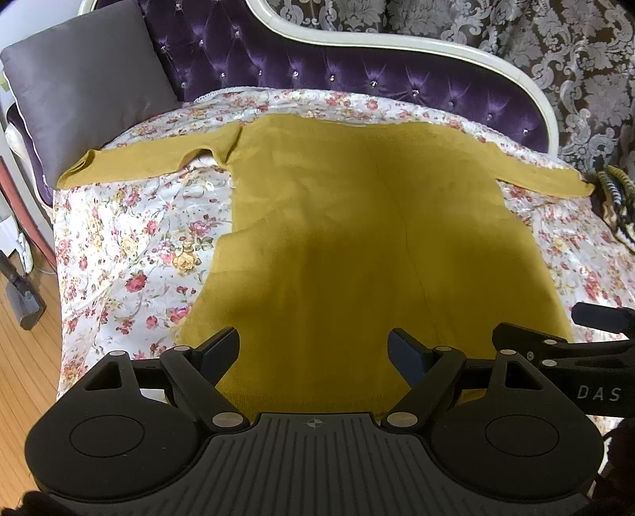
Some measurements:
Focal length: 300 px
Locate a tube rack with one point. I can't spot any tube rack.
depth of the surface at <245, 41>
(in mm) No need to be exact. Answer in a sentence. Seen from the camera, the surface at <245, 41> lies at a depth of 602 mm.
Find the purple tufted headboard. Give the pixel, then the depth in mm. <357, 76>, 610 mm
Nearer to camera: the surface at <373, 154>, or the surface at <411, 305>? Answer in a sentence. Measured from the camera, the closer of the surface at <373, 154> and the surface at <411, 305> is the surface at <411, 305>.
